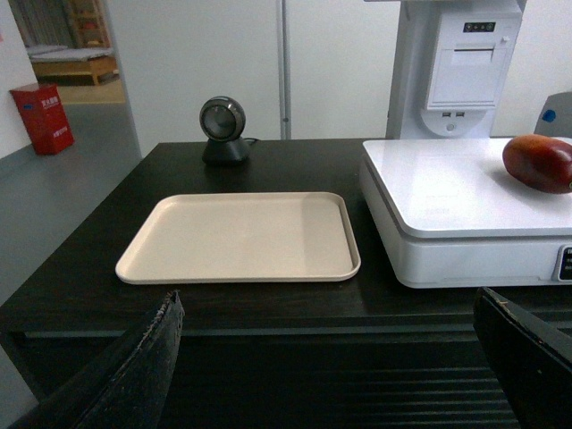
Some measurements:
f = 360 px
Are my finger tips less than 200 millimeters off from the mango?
nope
